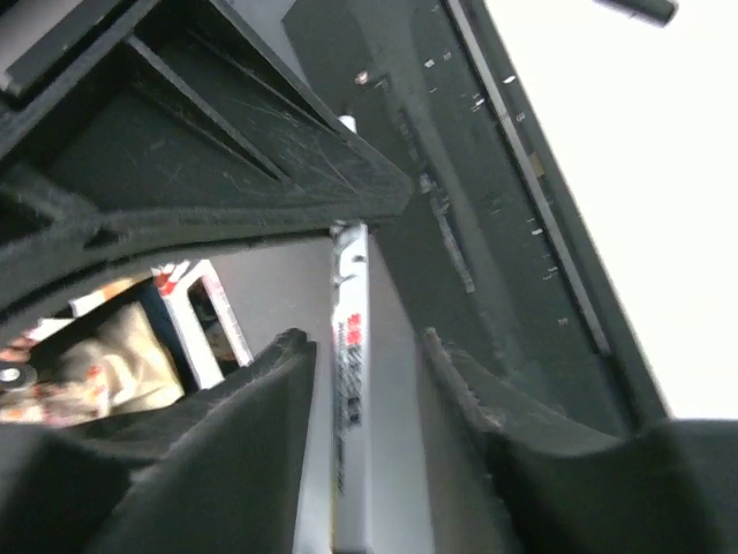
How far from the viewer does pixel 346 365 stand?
132 millimetres

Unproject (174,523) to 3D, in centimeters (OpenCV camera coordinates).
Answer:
(-2.5, 3.2, 6.5)

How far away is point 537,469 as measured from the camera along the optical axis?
67 millimetres

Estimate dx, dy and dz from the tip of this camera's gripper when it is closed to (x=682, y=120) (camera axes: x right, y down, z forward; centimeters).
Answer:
(15.2, -9.3, 8.7)

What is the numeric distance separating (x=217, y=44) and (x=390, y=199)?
0.199 feet

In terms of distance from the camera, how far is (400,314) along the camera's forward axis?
1.336 ft

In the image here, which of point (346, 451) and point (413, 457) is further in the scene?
point (413, 457)

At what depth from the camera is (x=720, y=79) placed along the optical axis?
221mm

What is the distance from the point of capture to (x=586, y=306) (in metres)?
0.296

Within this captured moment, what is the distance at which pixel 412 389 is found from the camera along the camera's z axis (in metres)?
0.422

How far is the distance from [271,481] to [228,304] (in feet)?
1.689

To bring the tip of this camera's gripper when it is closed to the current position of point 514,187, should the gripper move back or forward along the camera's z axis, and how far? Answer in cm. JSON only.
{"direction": "forward", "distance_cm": 15.8}

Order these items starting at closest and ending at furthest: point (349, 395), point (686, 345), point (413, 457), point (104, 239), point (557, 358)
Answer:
point (104, 239)
point (349, 395)
point (686, 345)
point (557, 358)
point (413, 457)

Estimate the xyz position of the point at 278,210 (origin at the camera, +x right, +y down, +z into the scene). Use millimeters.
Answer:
(-23, -17, 128)

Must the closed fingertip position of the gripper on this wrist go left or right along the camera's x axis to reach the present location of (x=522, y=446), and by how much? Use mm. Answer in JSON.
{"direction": "right", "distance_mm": 24}

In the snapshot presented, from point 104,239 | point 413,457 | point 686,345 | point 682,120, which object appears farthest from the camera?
point 413,457

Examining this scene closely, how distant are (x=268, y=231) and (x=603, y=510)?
0.334 feet

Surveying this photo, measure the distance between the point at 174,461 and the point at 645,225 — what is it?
26.5cm

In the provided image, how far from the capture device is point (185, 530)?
2.71 inches

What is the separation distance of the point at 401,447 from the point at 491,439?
38.6 centimetres

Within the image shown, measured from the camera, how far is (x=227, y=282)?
1.964 feet

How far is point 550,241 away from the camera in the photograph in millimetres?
300

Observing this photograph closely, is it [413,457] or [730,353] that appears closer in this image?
[730,353]

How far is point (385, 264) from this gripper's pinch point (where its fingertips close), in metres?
0.255

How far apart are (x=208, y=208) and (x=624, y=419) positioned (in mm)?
282

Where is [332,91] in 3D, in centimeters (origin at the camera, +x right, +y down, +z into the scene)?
(-2.8, -14.4, 38.9)

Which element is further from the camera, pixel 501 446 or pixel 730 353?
pixel 730 353
